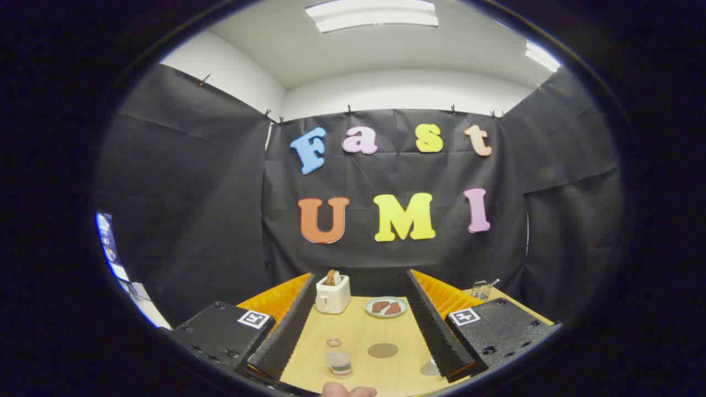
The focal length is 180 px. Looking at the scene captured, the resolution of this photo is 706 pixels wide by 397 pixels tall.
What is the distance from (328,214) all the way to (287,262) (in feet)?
1.306

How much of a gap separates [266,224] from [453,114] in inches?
59.00

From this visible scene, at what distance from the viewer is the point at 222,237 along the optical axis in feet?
2.400

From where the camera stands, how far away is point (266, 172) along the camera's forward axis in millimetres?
1053

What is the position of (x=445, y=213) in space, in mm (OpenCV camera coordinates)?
(469, 49, 898)

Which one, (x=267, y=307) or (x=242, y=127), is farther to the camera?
(x=242, y=127)

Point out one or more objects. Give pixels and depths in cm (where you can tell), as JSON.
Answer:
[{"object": "bottle", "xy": [338, 359]}, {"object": "round brown coaster", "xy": [383, 350]}, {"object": "toaster", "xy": [332, 294], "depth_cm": 62.0}, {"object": "whole tabletop", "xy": [358, 331], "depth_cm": 48.3}]

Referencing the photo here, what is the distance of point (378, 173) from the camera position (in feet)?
3.251

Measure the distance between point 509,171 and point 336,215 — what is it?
3.786 feet

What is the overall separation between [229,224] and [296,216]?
1.298 ft

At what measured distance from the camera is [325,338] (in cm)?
42.7

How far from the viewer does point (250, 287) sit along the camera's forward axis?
2.609 feet

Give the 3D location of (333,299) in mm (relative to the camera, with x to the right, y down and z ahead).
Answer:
(-97, 426, 620)

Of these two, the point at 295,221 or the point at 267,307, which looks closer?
the point at 267,307

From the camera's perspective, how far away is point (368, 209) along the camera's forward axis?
95.1 cm

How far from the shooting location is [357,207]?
0.959m

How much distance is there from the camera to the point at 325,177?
3.365 ft

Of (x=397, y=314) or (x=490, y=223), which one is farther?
(x=490, y=223)
